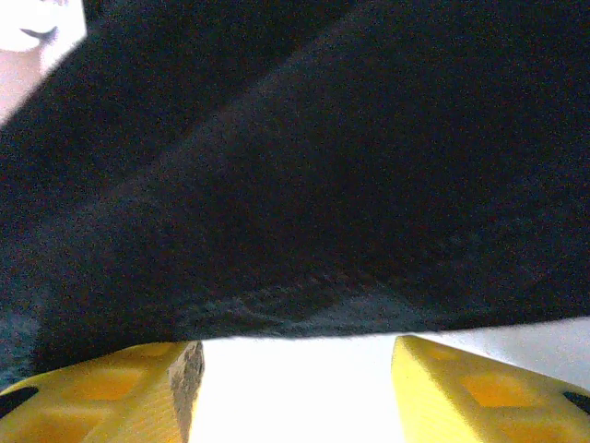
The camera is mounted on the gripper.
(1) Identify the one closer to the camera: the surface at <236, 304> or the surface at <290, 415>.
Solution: the surface at <236, 304>
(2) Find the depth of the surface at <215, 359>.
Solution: 21.1 cm
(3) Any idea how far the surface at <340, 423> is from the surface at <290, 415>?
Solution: 3.1 cm
